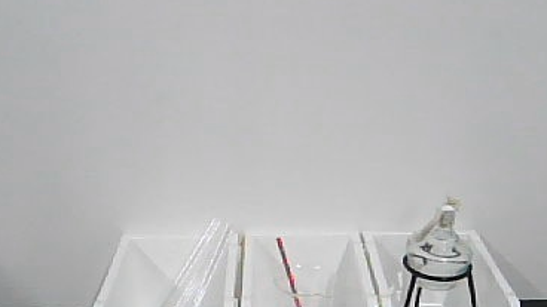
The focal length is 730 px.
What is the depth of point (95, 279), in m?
0.99
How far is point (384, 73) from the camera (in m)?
0.90
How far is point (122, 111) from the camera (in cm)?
90.2
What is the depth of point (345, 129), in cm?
93.0
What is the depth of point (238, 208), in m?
0.97
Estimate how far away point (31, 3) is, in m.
0.85
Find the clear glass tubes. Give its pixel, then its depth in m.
(191, 288), 0.972 m
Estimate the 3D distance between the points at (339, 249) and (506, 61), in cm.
31.9
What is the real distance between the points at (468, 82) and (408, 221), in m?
0.20
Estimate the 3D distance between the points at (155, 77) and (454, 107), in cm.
37.2
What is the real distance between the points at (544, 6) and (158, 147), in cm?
50.3
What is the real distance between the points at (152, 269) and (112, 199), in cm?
10.7
